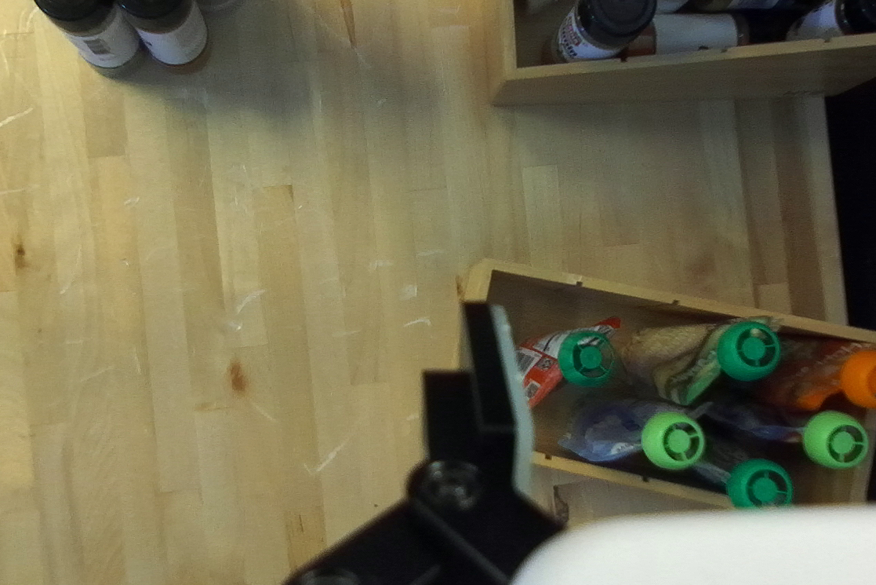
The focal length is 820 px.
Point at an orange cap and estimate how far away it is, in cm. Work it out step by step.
Location: (874, 375)
Edge pixels: (874, 349), (874, 408)
Apparent span = 408 − 349 = 59 px
Physical span ≈ 3.2 cm
Distance from the camera = focal length × physical span / apparent span = 820 × 3.2 / 59 = 44.5 cm
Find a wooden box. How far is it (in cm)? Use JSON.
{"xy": [555, 301], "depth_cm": 60.6}
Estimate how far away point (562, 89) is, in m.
0.57
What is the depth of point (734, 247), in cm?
62.3
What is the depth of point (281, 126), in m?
0.60
